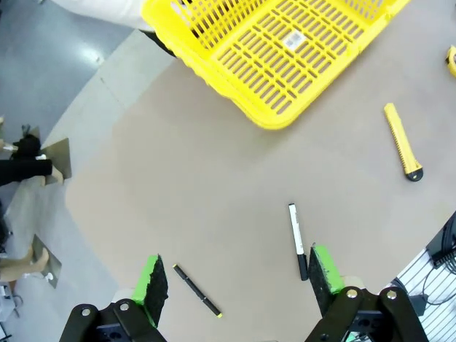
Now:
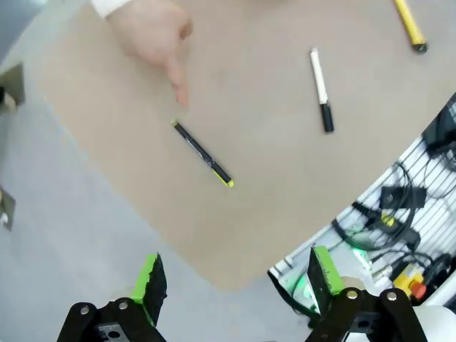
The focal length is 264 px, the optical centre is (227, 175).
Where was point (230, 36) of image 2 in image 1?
[218, 194]
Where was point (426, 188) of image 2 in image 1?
[426, 297]
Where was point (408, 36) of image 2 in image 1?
[402, 165]
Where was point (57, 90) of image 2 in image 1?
[86, 221]
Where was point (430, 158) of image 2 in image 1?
[433, 268]
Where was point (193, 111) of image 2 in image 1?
[189, 258]
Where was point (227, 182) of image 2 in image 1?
[217, 315]
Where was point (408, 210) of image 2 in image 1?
hidden
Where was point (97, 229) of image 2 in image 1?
hidden
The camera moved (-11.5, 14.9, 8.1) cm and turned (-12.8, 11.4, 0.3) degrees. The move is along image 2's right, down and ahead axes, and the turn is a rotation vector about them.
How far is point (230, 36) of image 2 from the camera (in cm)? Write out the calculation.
Match in image 1: (218, 194)
Lens distortion: too large to triangulate
Estimated depth ≈ 37.7 cm
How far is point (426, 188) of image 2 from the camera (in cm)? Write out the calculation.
Match in image 1: (426, 297)
Lens distortion: too large to triangulate
Estimated depth ≈ 55.4 cm
